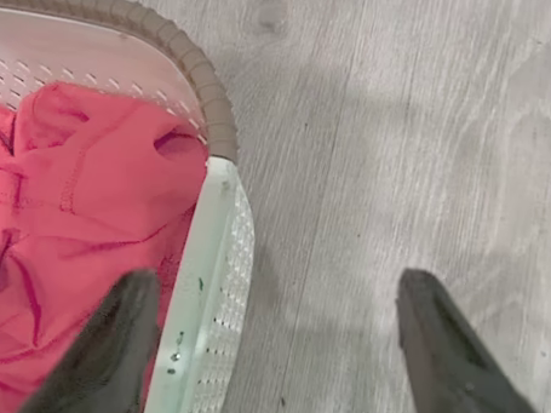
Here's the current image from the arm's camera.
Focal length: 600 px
Say the depth of the surface at column 271, row 360. No need to be exact. Spell it out.
=> Thirteen inches.
Estimate how far from the lens the surface at column 543, row 92 is. No need to be exact. Spell it out.
=> Fourteen inches.
Are the camera and the surface at column 455, row 361 less than 5 inches apart? (Y/N)
=> Y.
Tell me the distance between the camera and the surface at column 92, row 382. No need to be exact. Spell it out.
=> Three inches.
Depth of the surface at column 425, row 22 from the viewer? No need to be exact. Spell it out.
=> Fourteen inches.
What's the camera-distance offset of the surface at column 379, row 394 beyond the surface at column 121, row 160? No need to be exact. Spell it out.
=> Three inches.
Determine the distance from the surface at column 379, row 394 to the surface at column 425, row 22. No need to be exact. Spell it out.
=> Nine inches.
